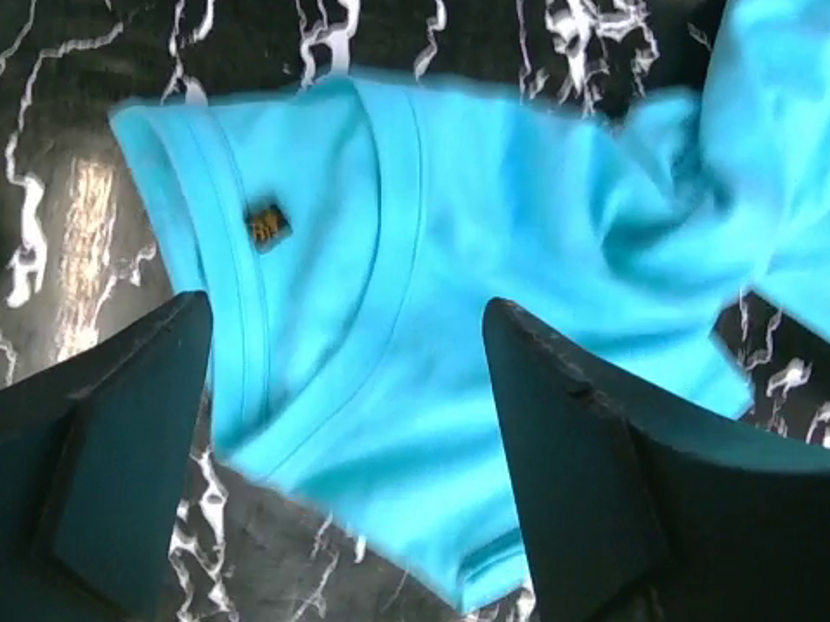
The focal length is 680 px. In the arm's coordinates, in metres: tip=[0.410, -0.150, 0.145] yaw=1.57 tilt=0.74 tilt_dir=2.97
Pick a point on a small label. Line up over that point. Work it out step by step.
Small label: pixel (264, 224)
Going straight down, the gripper lands at: (303, 235)
Offset right in the picture ≈ -0.016 m
Offset up in the picture ≈ 0.005 m
Picture right, in the arm's axes = (cos(yaw), sin(yaw)) = (cos(1.57), sin(1.57)) = (0.001, 1.000)
Picture up, in the arm's axes = (-sin(yaw), cos(yaw)) = (-1.000, 0.001)
Move = offset right × picture right + offset up × picture up = -0.016 × (0.001, 1.000) + 0.005 × (-1.000, 0.001) = (-0.005, -0.016) m
Target = tip + move = (0.410, -0.150) + (-0.005, -0.016) = (0.405, -0.166) m
Distance to move = √((-0.005)² + (-0.016)²) = 0.017 m
Lined up already (within 0.02 m)? 0.017 < 0.02, so yes
